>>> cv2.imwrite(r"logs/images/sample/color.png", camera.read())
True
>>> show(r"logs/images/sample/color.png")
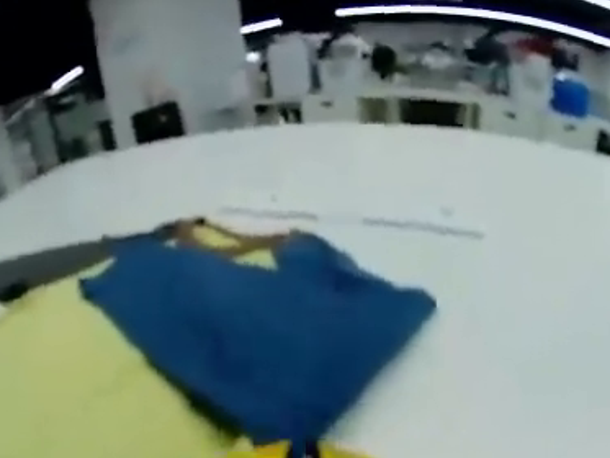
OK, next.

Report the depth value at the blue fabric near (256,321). 211 mm.
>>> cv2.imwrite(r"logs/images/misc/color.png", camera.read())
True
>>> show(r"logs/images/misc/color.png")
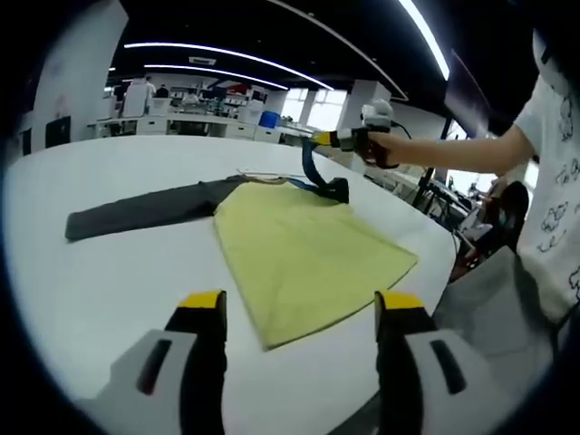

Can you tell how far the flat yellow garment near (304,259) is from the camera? 283 mm.
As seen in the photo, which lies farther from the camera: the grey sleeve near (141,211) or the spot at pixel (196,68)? The spot at pixel (196,68).
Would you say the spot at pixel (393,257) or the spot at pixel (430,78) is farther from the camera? The spot at pixel (430,78).
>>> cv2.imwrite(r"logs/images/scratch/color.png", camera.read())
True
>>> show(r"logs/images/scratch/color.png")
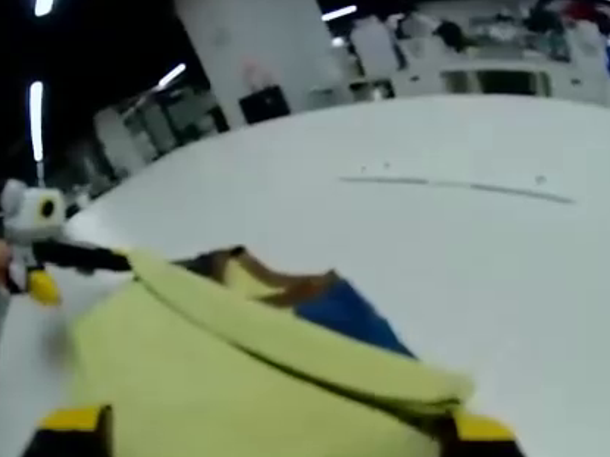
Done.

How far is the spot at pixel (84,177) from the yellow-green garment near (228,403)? 5574 mm.
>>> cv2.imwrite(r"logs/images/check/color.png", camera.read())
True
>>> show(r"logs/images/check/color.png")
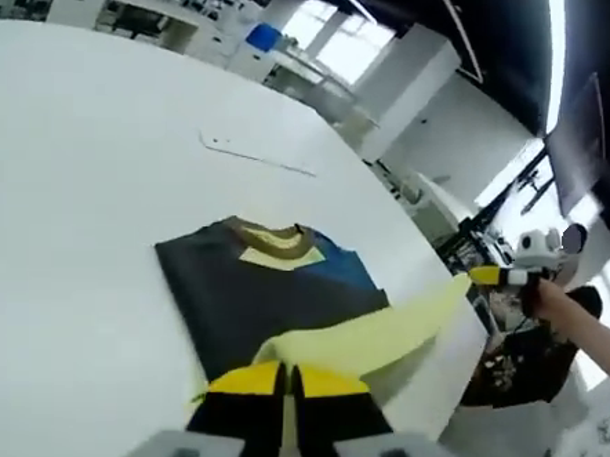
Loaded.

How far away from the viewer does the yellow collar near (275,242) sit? 391 mm.
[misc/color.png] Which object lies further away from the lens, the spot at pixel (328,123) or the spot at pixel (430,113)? The spot at pixel (328,123).
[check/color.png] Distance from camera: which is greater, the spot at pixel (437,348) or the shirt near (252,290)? The spot at pixel (437,348).
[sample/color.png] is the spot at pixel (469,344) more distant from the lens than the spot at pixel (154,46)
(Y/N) N.
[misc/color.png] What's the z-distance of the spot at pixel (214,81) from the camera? 5029 mm.
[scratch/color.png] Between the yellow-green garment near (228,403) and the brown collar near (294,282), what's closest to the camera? The yellow-green garment.
